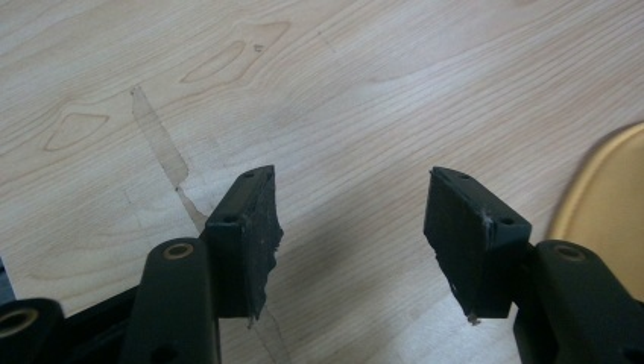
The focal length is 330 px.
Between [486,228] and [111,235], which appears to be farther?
[111,235]

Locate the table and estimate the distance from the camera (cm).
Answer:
(342, 84), 16.1 cm

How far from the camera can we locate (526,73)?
0.162 m

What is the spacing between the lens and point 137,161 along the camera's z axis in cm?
15.1

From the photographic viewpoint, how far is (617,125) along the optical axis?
15.5 cm

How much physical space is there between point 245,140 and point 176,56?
0.059 m

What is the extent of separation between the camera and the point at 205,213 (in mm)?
145

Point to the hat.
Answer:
(606,197)

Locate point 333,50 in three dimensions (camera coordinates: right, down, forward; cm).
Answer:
(0.6, -6.6, 16.6)

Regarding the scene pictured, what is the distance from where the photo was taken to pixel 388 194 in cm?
14.6

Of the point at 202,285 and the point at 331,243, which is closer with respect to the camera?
the point at 202,285

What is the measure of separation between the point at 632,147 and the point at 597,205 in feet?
0.105

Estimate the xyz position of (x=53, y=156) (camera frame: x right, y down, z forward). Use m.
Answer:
(-0.125, -0.012, 0.152)

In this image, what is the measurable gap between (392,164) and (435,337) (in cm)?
7.4

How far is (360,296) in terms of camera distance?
0.135 metres

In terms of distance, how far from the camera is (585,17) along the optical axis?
17.1cm

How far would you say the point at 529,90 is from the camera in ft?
0.524

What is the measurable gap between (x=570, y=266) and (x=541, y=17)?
162mm

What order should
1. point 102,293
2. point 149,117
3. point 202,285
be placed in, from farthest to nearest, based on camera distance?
point 149,117 > point 102,293 > point 202,285
